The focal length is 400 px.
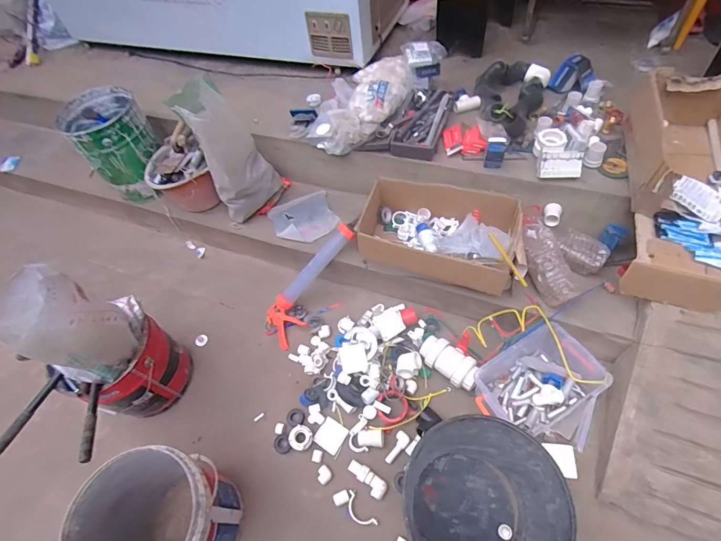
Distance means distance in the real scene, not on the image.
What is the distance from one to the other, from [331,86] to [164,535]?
163.9 centimetres

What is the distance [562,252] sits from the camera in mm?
1239

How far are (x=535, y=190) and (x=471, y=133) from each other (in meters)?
0.284

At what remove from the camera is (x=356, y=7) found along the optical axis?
142.2cm

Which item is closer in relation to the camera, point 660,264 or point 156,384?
point 660,264

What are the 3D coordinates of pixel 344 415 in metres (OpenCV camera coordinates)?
(-0.050, 0.456, 1.255)

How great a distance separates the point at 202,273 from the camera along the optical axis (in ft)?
5.589

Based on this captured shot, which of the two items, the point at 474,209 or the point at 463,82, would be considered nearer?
the point at 474,209

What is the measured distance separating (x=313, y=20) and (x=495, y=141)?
2.575 feet

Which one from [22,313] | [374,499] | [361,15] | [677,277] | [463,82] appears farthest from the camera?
[463,82]

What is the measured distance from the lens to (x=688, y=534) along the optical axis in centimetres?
101.5

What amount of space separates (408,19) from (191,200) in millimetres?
1197

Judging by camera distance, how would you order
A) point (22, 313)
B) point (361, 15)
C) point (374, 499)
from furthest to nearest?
point (361, 15) > point (374, 499) > point (22, 313)

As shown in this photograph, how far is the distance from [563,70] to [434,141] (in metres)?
0.549

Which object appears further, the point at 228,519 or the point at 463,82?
the point at 463,82

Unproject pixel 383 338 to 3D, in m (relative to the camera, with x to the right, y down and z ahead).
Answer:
(0.075, 0.228, 1.337)

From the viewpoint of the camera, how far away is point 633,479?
105.2 centimetres

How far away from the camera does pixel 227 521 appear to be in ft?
3.454

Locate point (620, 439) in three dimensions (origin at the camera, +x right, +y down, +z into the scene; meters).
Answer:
(0.706, 0.459, 1.080)

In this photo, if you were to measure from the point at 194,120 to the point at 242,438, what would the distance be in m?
0.998

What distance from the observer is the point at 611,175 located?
1.210 m

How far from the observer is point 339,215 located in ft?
4.776

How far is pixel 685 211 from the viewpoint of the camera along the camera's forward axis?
3.570 feet
